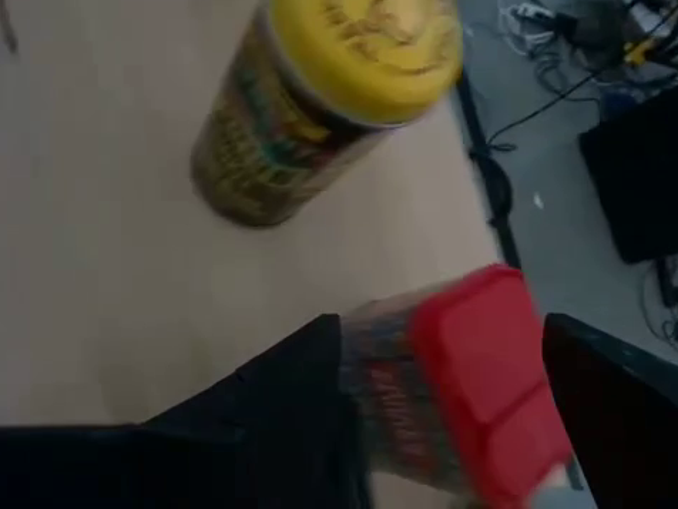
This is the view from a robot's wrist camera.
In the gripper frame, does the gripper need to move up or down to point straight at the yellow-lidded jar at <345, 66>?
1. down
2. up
2.
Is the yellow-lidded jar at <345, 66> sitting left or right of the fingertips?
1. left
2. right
1.
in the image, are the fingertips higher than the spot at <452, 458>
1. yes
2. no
1.
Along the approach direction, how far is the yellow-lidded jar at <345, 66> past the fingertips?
1.2 cm
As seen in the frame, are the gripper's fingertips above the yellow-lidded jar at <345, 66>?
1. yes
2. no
2.
